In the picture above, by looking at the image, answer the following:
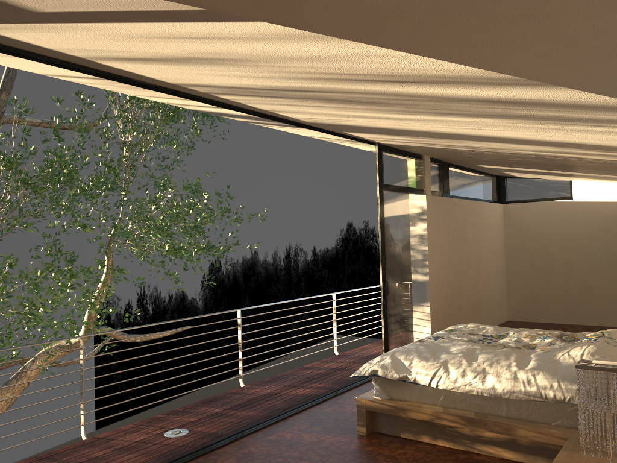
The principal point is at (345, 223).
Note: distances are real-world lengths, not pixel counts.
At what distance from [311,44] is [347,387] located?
3.80 m

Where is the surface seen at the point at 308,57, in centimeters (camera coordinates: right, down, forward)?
(-17, -74, 236)

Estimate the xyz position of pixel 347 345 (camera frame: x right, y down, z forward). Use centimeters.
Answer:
(16, 933, 4089)

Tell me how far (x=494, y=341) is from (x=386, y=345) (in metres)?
1.61

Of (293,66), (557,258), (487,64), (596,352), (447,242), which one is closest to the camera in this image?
(487,64)

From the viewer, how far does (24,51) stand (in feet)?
9.18

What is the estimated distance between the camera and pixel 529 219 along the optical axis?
8.83 m

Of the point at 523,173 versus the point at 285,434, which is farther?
the point at 523,173

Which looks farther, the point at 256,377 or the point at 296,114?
the point at 256,377

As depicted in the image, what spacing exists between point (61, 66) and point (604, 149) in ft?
13.2

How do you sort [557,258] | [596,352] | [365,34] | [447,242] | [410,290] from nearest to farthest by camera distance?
[365,34] → [596,352] → [410,290] → [447,242] → [557,258]

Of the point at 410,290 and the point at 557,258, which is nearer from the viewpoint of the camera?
the point at 410,290

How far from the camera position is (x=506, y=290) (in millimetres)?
9031

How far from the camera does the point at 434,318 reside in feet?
21.9

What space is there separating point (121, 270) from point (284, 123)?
185 inches

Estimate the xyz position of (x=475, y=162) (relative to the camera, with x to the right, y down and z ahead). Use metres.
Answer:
(1.69, -0.80, 6.96)

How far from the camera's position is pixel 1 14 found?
2.16 metres

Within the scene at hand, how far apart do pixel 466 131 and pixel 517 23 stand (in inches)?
92.3

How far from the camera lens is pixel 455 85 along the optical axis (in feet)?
8.62

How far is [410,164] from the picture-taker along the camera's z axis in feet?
21.0

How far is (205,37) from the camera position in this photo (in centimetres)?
220

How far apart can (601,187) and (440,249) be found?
10.3 feet

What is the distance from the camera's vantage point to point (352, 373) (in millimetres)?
5730
